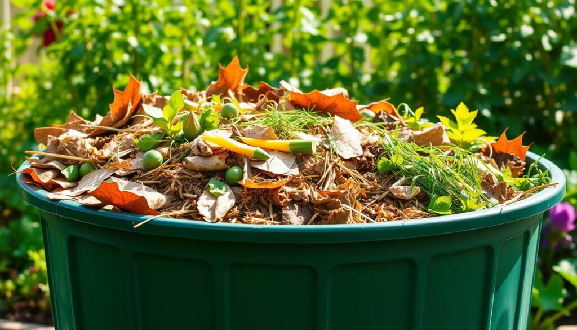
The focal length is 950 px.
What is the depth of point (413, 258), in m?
0.96
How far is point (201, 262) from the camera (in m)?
0.96
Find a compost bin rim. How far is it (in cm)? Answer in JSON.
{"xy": [307, 233], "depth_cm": 92.2}
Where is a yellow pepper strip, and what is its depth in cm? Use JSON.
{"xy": [284, 145], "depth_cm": 106.0}
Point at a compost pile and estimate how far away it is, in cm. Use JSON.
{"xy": [279, 159], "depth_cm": 105.6}
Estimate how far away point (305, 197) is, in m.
1.01
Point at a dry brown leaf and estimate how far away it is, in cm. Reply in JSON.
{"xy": [130, 196], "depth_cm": 97.0}
